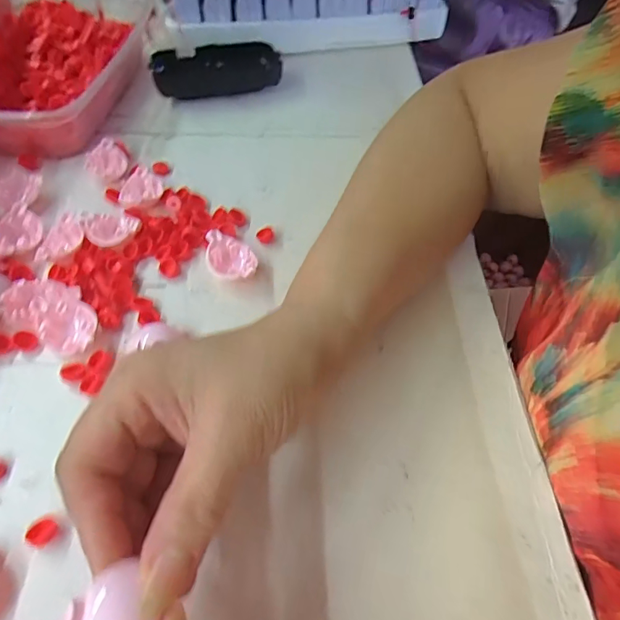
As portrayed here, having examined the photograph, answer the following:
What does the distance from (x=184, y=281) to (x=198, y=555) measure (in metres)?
0.176

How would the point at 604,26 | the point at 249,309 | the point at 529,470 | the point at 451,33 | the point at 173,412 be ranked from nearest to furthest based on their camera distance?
the point at 173,412
the point at 604,26
the point at 529,470
the point at 249,309
the point at 451,33

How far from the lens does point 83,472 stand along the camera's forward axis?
0.495 feet

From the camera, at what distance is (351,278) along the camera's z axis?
0.667 feet

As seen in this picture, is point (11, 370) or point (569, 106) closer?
point (569, 106)

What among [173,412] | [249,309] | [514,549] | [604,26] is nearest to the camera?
[173,412]

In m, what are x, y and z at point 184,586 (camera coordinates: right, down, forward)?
(-0.039, 0.087, 0.144)

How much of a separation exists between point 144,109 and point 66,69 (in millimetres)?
73

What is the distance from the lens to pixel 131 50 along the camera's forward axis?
386mm

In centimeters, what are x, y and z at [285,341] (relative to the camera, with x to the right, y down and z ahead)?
(-1.0, 1.2, 18.0)

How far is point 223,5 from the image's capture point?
40.8cm

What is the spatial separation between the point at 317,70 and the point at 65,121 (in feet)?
0.781

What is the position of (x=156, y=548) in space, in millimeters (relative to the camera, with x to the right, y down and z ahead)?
(-48, 75, 144)

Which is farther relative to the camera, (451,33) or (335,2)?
(451,33)

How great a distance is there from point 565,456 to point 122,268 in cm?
25.8

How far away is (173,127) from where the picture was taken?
1.230 feet

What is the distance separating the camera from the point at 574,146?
212mm

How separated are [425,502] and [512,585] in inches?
1.87

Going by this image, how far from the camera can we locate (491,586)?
7.81 inches

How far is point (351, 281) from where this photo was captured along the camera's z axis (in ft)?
0.667

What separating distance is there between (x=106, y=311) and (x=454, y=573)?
0.222 m

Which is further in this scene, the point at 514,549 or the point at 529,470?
the point at 529,470

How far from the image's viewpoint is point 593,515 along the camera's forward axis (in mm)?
194
